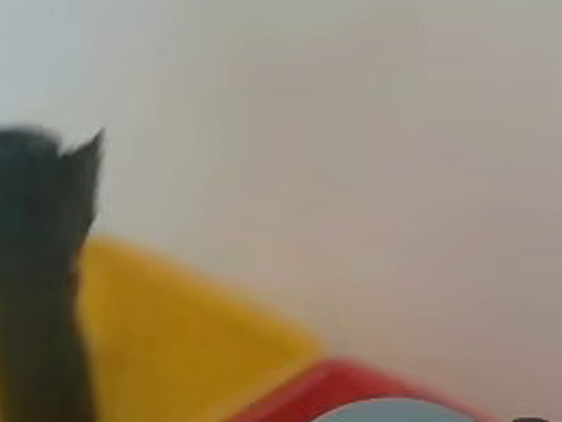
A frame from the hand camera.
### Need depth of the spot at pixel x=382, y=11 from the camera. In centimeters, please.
37.9 cm

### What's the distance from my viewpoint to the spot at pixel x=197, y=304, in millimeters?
415 mm

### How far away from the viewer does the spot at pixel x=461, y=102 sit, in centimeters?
36.3 cm

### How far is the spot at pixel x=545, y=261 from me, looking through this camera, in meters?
0.360 m

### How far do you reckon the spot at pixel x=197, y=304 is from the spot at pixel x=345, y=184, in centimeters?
9.8 cm

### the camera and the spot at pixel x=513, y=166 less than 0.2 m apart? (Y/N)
N

